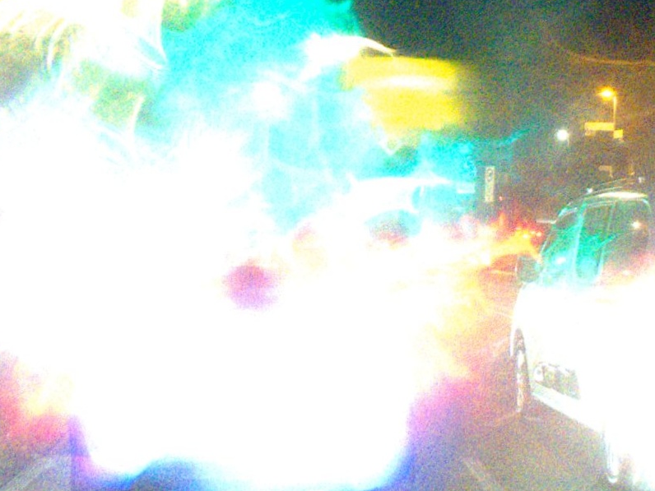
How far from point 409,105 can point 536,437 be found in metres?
34.2

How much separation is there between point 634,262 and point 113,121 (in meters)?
11.0

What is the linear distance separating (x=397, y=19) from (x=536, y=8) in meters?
4.46

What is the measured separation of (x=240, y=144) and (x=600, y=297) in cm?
342

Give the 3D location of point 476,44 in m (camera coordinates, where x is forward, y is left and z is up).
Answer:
(43.17, -4.83, 6.23)

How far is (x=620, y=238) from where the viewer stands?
8.56 m

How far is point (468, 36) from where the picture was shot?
4327cm

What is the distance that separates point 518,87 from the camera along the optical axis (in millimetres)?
39308

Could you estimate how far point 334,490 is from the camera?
6.07m

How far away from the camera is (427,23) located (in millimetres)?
43263

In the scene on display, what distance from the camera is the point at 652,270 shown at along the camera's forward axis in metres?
7.62

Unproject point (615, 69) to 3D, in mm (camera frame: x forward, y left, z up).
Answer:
(41537, -8991, 5248)

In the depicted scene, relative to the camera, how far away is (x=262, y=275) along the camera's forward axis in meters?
6.12

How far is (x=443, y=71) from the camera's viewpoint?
143 ft

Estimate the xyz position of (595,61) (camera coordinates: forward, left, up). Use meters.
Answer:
(42.30, -8.52, 5.61)

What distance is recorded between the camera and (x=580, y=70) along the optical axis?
138ft

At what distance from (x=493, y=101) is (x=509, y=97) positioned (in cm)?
55
